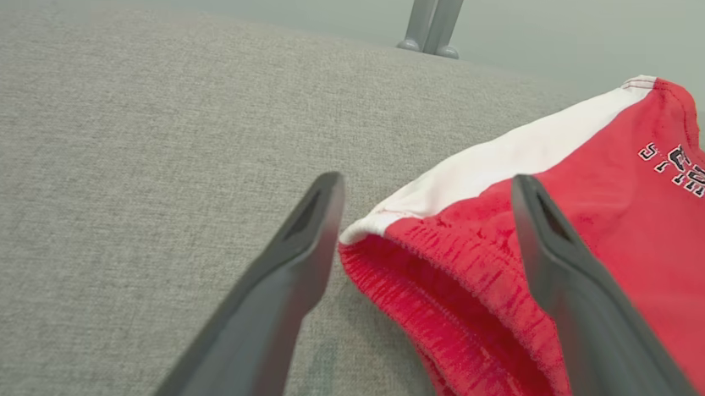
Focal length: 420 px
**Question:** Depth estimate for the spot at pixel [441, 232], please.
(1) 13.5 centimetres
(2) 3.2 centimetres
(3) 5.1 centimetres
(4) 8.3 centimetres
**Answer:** 1

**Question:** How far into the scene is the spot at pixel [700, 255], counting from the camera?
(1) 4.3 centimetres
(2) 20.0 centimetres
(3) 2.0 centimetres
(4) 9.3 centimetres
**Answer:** 2

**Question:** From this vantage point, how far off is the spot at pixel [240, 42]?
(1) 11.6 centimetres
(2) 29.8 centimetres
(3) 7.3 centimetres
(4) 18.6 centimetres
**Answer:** 2

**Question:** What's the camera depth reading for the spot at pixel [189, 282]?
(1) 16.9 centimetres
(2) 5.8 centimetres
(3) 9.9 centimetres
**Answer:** 1

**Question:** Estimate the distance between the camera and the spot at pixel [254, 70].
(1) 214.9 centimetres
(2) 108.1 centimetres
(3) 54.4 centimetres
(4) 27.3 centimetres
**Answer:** 4

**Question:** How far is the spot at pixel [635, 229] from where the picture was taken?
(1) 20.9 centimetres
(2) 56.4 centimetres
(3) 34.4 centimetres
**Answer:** 1

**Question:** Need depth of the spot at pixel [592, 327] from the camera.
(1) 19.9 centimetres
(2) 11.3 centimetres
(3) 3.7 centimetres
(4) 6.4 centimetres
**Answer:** 4

